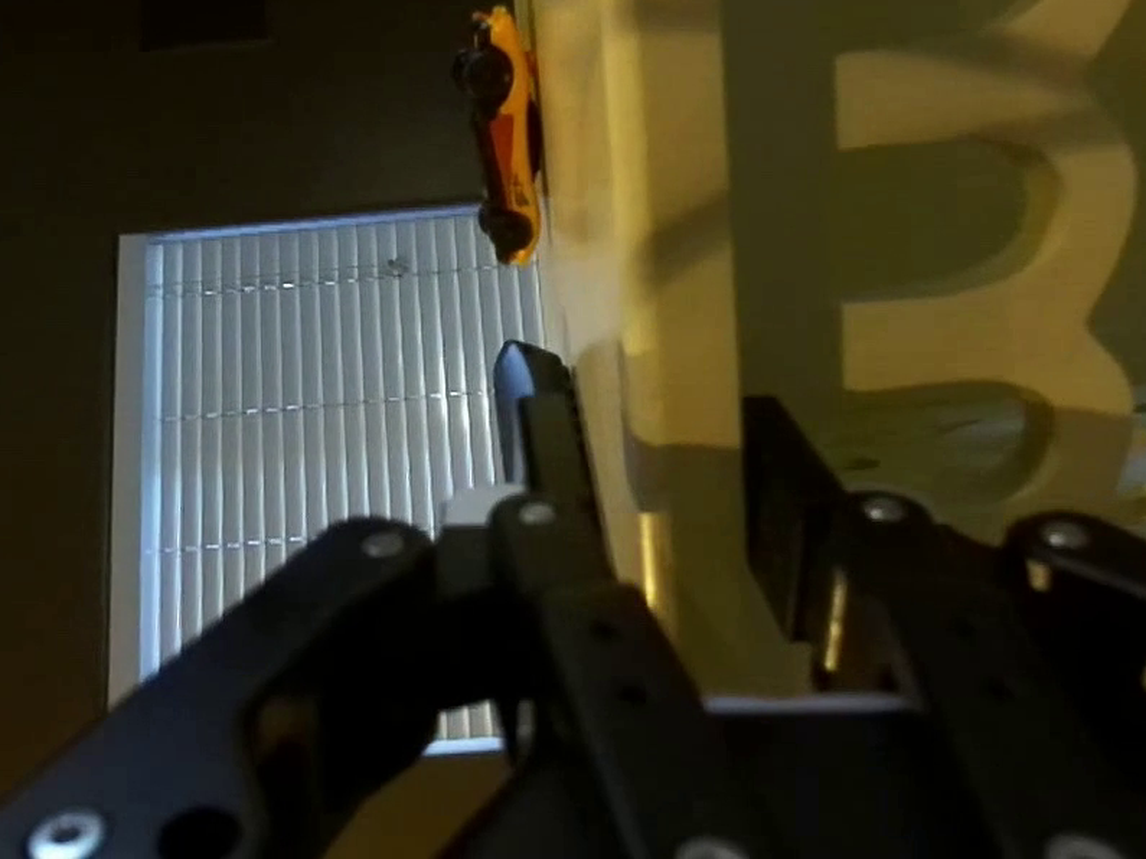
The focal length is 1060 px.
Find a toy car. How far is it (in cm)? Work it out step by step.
Position in the image: (490, 71)
Edges: (483, 13), (525, 260)
Apparent size = sqrt((525 - 483)^2 + (260 - 13)^2) = 251 px
Physical size: about 7.0 cm
Depth = focal length * physical size / apparent size = 1060 * 7.0 / 251 = 29.6 cm
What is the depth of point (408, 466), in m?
2.19
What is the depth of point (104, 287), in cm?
231.9
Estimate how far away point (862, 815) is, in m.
0.08
